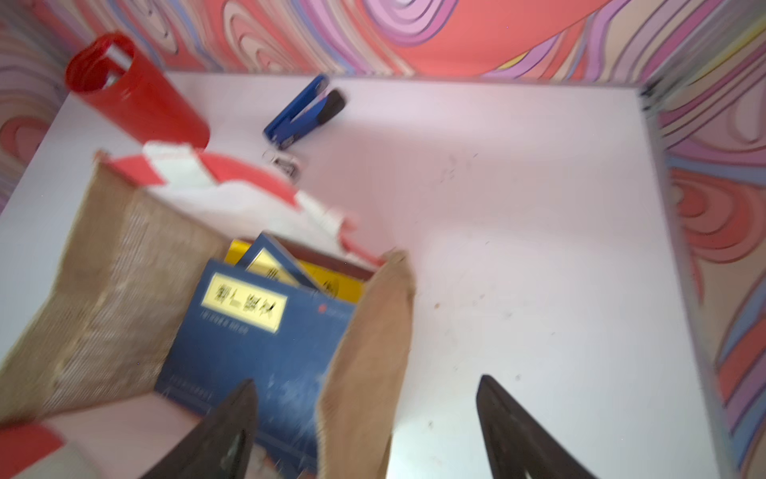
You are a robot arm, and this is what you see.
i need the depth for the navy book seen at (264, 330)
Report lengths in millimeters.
269
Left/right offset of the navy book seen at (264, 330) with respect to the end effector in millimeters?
107 left
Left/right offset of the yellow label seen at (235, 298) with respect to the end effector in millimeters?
146 left
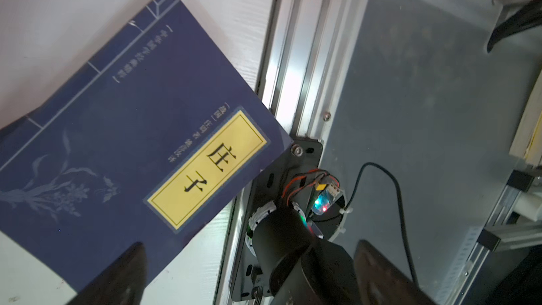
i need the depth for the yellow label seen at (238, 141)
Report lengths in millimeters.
176
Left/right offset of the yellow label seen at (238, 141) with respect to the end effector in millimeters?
13 left
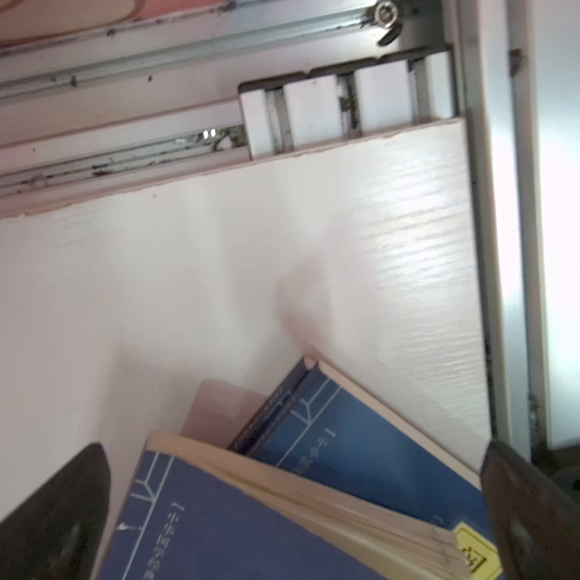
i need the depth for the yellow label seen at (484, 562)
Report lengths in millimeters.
170
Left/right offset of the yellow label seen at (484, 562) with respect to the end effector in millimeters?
80 right
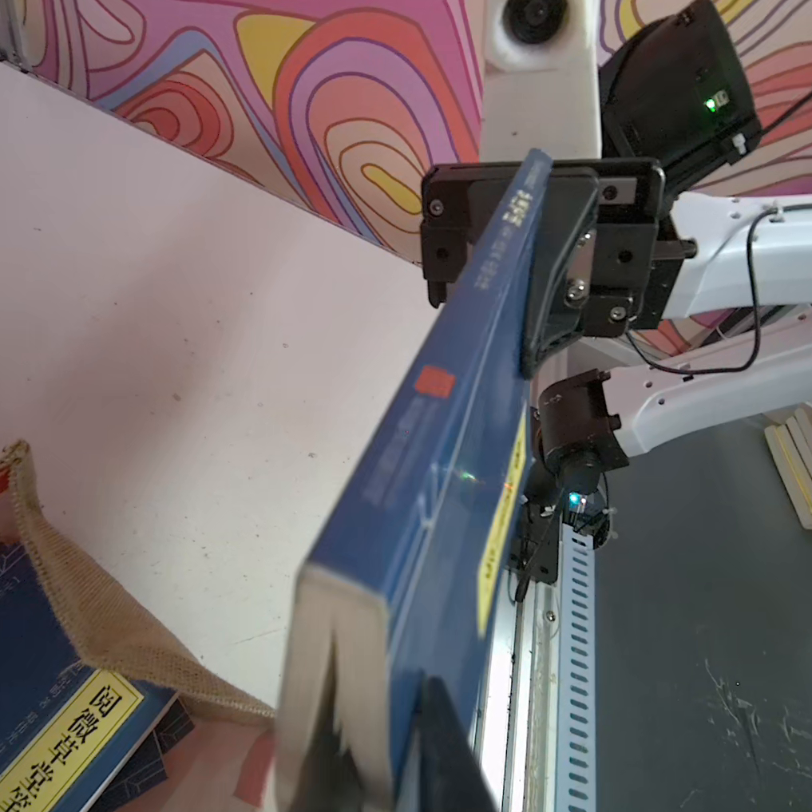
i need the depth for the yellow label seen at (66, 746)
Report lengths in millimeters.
273
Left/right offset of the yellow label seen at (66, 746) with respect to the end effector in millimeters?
163 left
